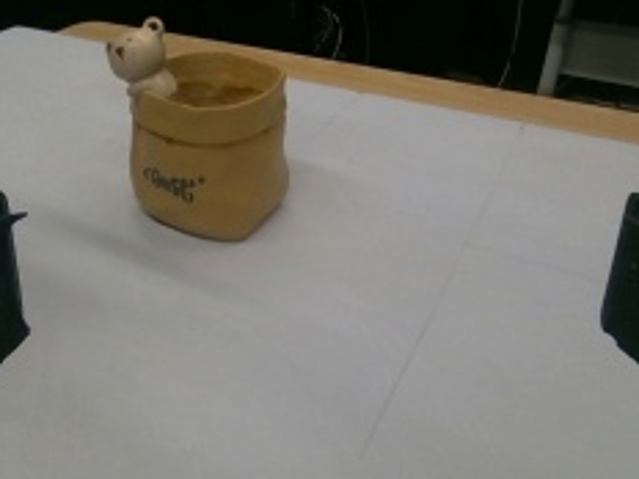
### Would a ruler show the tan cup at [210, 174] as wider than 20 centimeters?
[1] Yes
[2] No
2

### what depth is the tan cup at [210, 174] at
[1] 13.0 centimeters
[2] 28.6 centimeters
2

